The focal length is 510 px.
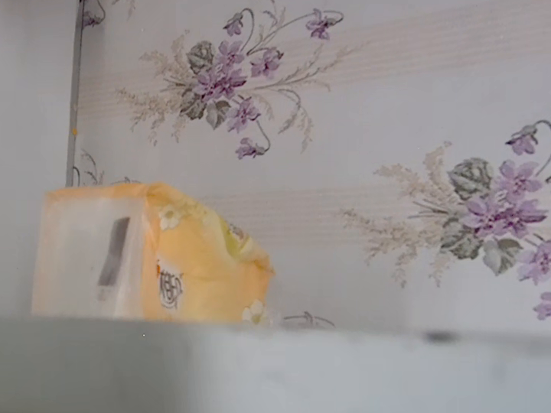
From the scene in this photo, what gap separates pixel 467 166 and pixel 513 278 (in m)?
0.07

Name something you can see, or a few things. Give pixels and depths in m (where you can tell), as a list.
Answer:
- orange tissue pack (174,263): 0.156 m
- shelf (254,388)

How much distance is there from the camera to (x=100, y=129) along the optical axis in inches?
18.33

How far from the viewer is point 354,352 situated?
0.155 feet

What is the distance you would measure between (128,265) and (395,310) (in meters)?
0.28

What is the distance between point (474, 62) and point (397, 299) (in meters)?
0.15

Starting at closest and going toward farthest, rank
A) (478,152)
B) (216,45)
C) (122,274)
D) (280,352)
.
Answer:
(280,352) < (122,274) < (478,152) < (216,45)

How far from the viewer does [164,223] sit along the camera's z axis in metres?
0.15

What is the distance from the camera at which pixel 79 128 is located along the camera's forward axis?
1.527 ft

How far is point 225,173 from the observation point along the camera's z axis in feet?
1.43

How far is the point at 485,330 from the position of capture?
37.0 cm

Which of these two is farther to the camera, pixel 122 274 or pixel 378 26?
pixel 378 26

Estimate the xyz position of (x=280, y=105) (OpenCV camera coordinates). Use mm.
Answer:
(-1, -71, 436)

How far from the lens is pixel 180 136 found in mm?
451

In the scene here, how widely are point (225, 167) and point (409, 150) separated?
0.430 ft

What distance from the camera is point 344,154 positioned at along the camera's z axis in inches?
16.42

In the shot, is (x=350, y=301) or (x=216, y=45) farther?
(x=216, y=45)

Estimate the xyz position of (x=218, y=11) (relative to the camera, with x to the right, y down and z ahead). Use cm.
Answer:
(-5.3, -15.0, 46.2)
